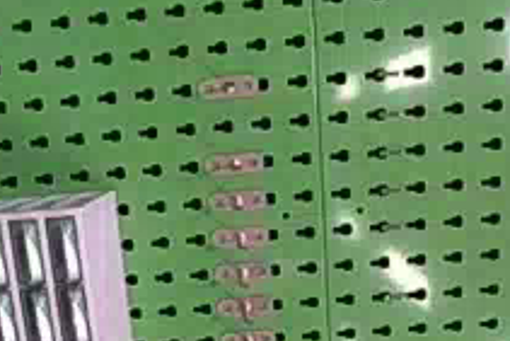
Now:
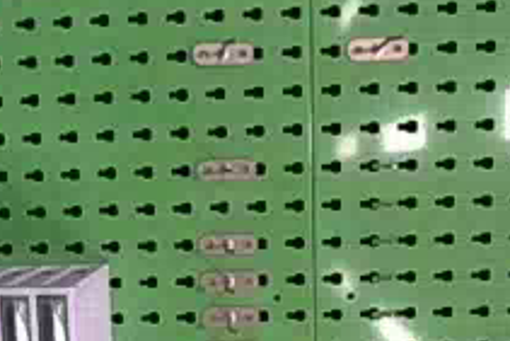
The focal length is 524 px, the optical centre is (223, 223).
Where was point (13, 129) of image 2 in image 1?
[7, 57]
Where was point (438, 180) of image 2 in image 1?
[447, 86]
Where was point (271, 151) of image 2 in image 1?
[274, 64]
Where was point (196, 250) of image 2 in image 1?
[203, 172]
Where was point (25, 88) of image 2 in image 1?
[16, 13]
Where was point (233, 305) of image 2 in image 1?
[242, 226]
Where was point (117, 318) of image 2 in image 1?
[127, 244]
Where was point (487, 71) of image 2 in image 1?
out of view
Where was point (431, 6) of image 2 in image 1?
out of view
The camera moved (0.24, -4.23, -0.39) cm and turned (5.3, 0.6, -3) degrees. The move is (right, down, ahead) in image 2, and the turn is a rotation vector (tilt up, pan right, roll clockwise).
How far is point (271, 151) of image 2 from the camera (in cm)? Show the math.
Same point in image 1: (274, 64)
Lens distortion: small
With the camera's turn undone = (274, 64) rotated by (-5.3, -0.6, 3) degrees = (274, 118)
Shift in y = 118 - 151 = -33 px
Pixels from centre = 118 - 223 = -105 px
Depth = (focal length * move down - pixels from centre * move ahead) / shift = (524 * (-4.23) - (-105) * (-0.39)) / (-33) = (-2216.52 - 40.95) / (-33) = -2257.47 / (-33) = 68.4 cm
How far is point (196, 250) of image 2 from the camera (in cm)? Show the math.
Same point in image 1: (203, 172)
Lens distortion: small
With the camera's turn undone = (203, 172) rotated by (-5.3, -0.6, 3) degrees = (199, 219)
Shift in y = 219 - 250 = -31 px
Pixels from centre = 219 - 223 = -4 px
Depth = (focal length * move down - pixels from centre * move ahead) / shift = (524 * (-4.23) - (-4) * (-0.39)) / (-31) = (-2216.52 - 1.56) / (-31) = -2218.08 / (-31) = 71.6 cm
